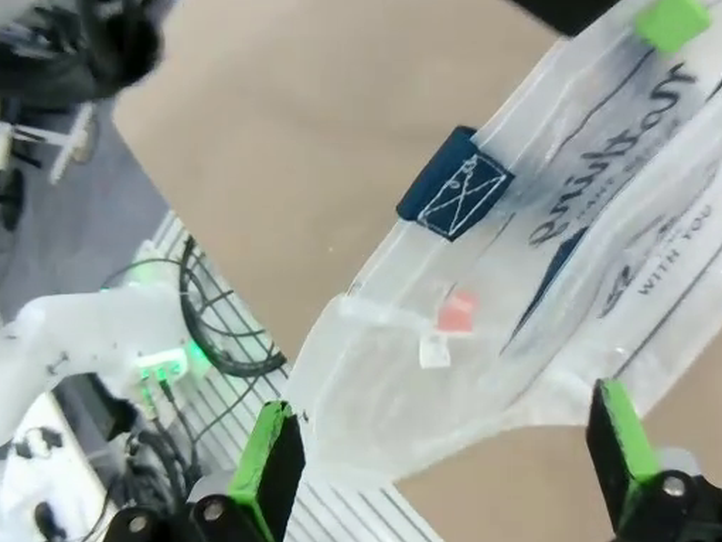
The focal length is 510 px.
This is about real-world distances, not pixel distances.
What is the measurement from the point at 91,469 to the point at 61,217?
1.76 m

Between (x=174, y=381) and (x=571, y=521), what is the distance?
0.63 meters

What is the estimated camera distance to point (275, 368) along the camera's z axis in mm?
706

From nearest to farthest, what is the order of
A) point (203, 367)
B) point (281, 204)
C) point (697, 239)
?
point (697, 239) < point (281, 204) < point (203, 367)

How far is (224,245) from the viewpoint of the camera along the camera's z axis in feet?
1.72

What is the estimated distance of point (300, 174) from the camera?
483mm

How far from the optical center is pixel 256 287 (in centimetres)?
50.7

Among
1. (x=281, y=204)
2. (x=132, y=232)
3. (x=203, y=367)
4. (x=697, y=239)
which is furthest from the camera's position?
(x=132, y=232)

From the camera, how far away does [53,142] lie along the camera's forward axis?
84.12 inches

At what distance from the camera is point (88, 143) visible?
82.70 inches

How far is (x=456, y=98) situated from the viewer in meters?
0.42

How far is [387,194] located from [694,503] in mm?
393

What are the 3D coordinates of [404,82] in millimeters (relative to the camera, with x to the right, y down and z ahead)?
(38, -170, 440)

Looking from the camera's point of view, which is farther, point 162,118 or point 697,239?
point 162,118

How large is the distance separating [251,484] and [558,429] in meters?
0.36

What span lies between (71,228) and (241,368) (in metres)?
1.87

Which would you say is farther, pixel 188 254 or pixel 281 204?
pixel 188 254

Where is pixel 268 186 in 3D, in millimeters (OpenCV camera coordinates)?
(-92, -84, 499)

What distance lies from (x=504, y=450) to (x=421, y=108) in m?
0.31

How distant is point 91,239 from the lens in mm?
2056

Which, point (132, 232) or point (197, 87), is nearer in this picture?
point (197, 87)

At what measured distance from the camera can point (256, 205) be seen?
1.657 ft

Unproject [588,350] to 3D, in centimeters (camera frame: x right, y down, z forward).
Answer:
(18.2, 6.4, 38.1)
